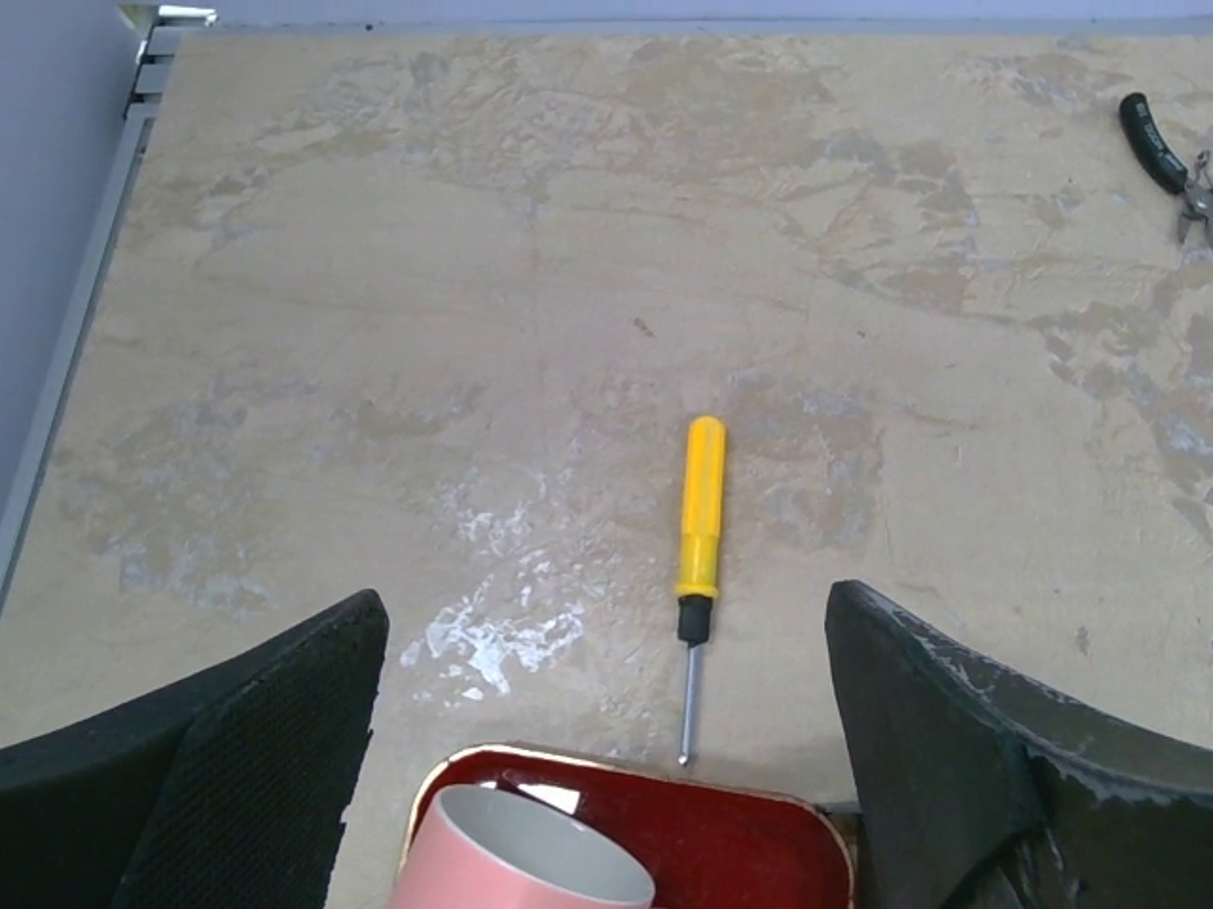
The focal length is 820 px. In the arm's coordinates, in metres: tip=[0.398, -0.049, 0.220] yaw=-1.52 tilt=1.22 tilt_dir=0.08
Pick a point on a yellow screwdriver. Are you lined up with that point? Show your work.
Yellow screwdriver: pixel (702, 500)
Where the gripper would land if lowered vertically: (658, 707)
Error right in the picture: about 0.019 m
Error up in the picture: about 0.083 m
Picture right, in the arm's axes = (cos(yaw), sin(yaw)) = (cos(-1.52), sin(-1.52)) = (0.051, -0.999)
Picture up, in the arm's axes = (-sin(yaw), cos(yaw)) = (0.999, 0.051)
Move = error right * picture right + error up * picture up = 0.019 * (0.051, -0.999) + 0.083 * (0.999, 0.051) = (0.084, -0.015) m
New position = tip + move = (0.398, -0.049) + (0.084, -0.015) = (0.482, -0.064) m
Length of the move = sqrt(0.084^2 + (-0.015)^2) = 0.085 m
Lined up (within 0.02 m)? 0.085 >= 0.02, so no
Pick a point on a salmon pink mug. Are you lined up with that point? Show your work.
Salmon pink mug: pixel (514, 864)
Where the gripper would land if lowered vertically: (658, 707)
Error right in the picture: about -0.043 m
Error up in the picture: about -0.055 m
Picture right, in the arm's axes = (cos(yaw), sin(yaw)) = (cos(-1.52), sin(-1.52)) = (0.051, -0.999)
Picture up, in the arm's axes = (-sin(yaw), cos(yaw)) = (0.999, 0.051)
Move = error right * picture right + error up * picture up = -0.043 * (0.051, -0.999) + (-0.055) * (0.999, 0.051) = (-0.057, 0.040) m
New position = tip + move = (0.398, -0.049) + (-0.057, 0.040) = (0.341, -0.009) m
Length of the move = sqrt((-0.057)^2 + 0.040^2) = 0.070 m
Lined up (within 0.02 m)? 0.070 >= 0.02, so no
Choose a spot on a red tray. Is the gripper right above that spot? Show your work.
Red tray: pixel (749, 841)
Where the gripper would land if lowered vertically: (658, 707)
Error right in the picture: about 0.035 m
Error up in the picture: about -0.051 m
Picture right, in the arm's axes = (cos(yaw), sin(yaw)) = (cos(-1.52), sin(-1.52)) = (0.051, -0.999)
Picture up, in the arm's axes = (-sin(yaw), cos(yaw)) = (0.999, 0.051)
Move = error right * picture right + error up * picture up = 0.035 * (0.051, -0.999) + (-0.051) * (0.999, 0.051) = (-0.049, -0.038) m
New position = tip + move = (0.398, -0.049) + (-0.049, -0.038) = (0.349, -0.087) m
Length of the move = sqrt((-0.049)^2 + (-0.038)^2) = 0.062 m
Lined up (within 0.02 m)? 0.062 >= 0.02, so no
